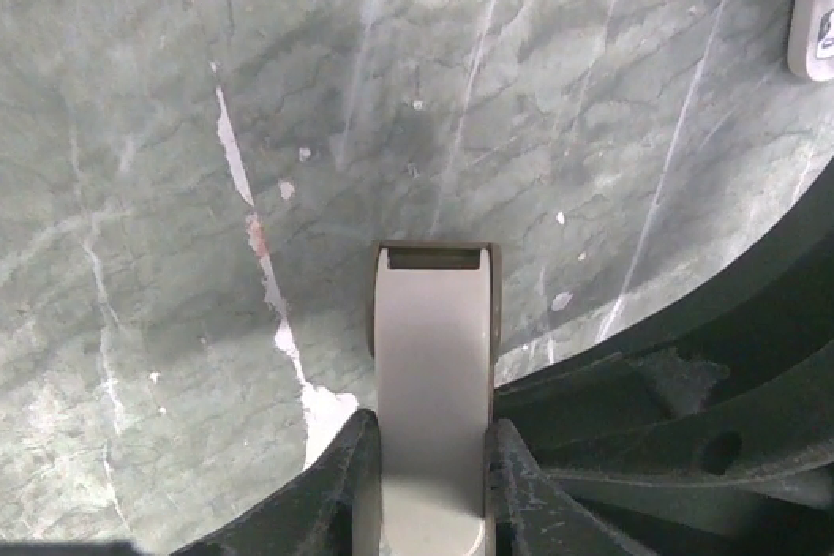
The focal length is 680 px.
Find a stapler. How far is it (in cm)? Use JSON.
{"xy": [432, 387], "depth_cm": 13.1}
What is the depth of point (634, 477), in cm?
13.3
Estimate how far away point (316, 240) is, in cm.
16.1
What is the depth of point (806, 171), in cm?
25.1
